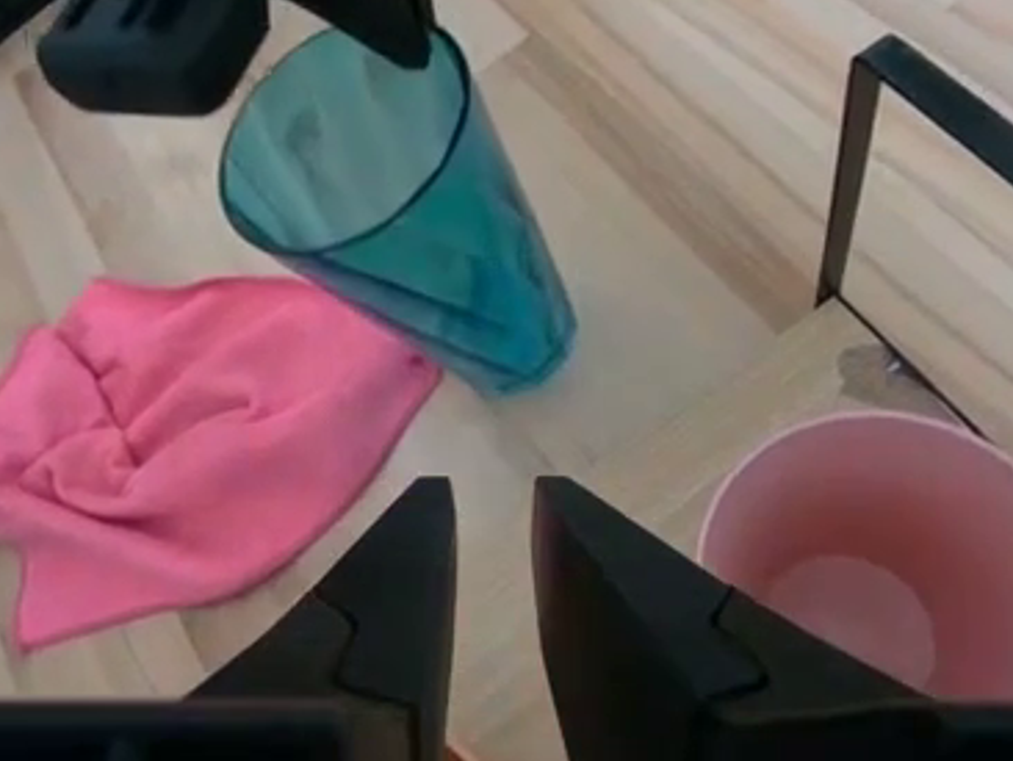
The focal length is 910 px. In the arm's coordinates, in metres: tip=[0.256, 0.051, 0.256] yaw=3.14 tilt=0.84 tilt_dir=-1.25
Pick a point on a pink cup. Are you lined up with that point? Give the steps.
Pink cup: at (892, 557)
Going straight down, the gripper lands at: (686, 689)
Gap right in the image ≈ 0.072 m
Gap up in the image ≈ 0.034 m
Image right, in the arm's axes = (cos(yaw), sin(yaw)) = (cos(3.14), sin(3.14)) = (-1.000, 0.002)
Image up, in the arm's axes = (-sin(yaw), cos(yaw)) = (-0.002, -1.000)
Move = gap right · image right + gap up · image up = 0.072 · (-1.000, 0.002) + 0.034 · (-0.002, -1.000) = (-0.072, -0.034) m
Target = tip + move = (0.256, 0.051) + (-0.072, -0.034) = (0.184, 0.017) m
Distance to move = √((-0.072)² + (-0.034)²) = 0.080 m
Lined up (within 0.02 m)? 0.080 ≥ 0.02, so no
